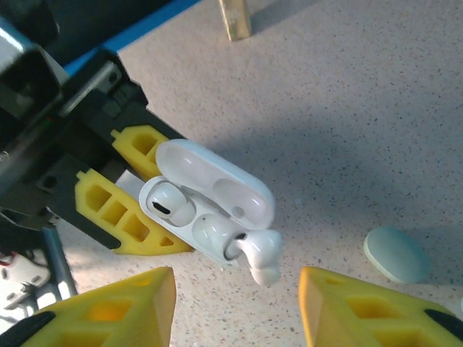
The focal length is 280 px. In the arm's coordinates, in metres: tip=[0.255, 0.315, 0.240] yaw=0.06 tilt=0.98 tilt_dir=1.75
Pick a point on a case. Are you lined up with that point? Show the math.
Case: pixel (210, 210)
Going straight down, the gripper lands at: (275, 315)
Error right in the image: about -0.016 m
Error up in the image: about 0.035 m
Image right, in the arm's axes = (cos(yaw), sin(yaw)) = (cos(0.06), sin(0.06)) = (0.998, 0.060)
Image up, in the arm's axes = (-sin(yaw), cos(yaw)) = (-0.060, 0.998)
Move = error right * image right + error up * image up = -0.016 * (0.998, 0.060) + 0.035 * (-0.060, 0.998) = (-0.018, 0.034) m
Goal = tip + move = (0.255, 0.315) + (-0.018, 0.034) = (0.237, 0.349) m
Length of the move = sqrt((-0.018)^2 + 0.034^2) = 0.038 m
Lined up (within 0.02 m)? 0.038 >= 0.02, so no
